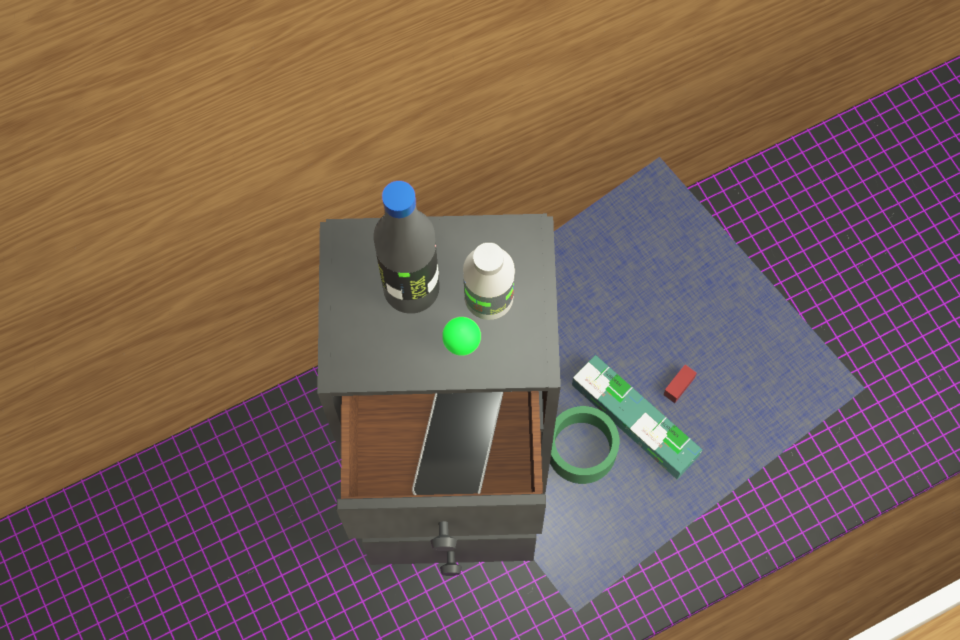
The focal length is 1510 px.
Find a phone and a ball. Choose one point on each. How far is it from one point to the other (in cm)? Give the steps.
Phone: pixel (457, 443), depth ≈ 169.1 cm
Ball: pixel (461, 336), depth ≈ 153.8 cm
Offset across the image ≈ 12.2 cm
Depth offset = 169.1 - 153.8 = 15.3 cm
Straight-line distance = √(offset across the image² + depth offset²) = √(12.2² + 15.3²) = 19.6 cm
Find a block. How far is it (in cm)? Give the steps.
Pixel: (679, 384)
Edge pixels: (668, 398), (691, 369)
Size in the image = √((691 - 668)² + (398 - 369)²) = 37 px
Real size ≈ 5.3 cm
Depth = focal length × real size / size in the image = 1510 × 5.3 / 37 = 216.3 cm
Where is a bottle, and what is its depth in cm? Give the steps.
Pixel: (406, 251)
Edge pixels: (376, 250), (435, 243)
Size in the image = √((435 - 376)² + (250 - 243)²) = 59 px
Real size ≈ 5.8 cm
Depth = focal length × real size / size in the image = 1510 × 5.8 / 59 = 148.4 cm
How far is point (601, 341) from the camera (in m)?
2.090
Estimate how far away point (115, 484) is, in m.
2.027
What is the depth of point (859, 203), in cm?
215.9
